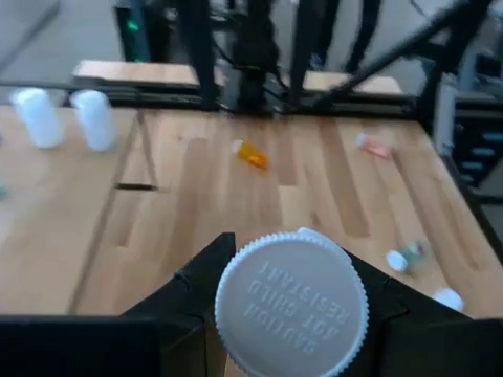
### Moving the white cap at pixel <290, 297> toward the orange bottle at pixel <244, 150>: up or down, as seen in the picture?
Up.

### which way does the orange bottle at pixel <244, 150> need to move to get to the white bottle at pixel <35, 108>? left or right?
Left.

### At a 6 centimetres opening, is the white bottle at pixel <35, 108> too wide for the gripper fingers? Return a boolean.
False

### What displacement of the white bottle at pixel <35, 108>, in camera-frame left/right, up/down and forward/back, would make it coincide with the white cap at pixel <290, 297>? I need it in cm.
Right by 23.2 centimetres; down by 10.8 centimetres; back by 29.8 centimetres.

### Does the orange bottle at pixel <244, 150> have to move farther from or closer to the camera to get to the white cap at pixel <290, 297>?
Closer.

